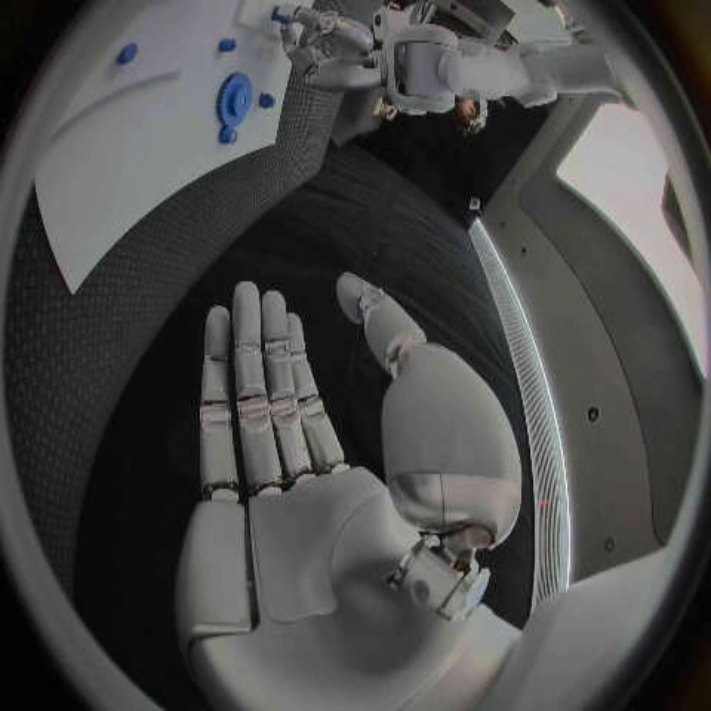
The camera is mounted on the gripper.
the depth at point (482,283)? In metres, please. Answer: about 1.801 metres
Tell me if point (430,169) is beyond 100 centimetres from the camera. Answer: yes
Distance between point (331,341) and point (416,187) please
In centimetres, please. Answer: about 257.1 centimetres
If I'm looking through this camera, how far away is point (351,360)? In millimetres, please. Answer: about 777 millimetres
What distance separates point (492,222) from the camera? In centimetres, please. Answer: about 199.5 centimetres
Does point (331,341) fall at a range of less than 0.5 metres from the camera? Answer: no
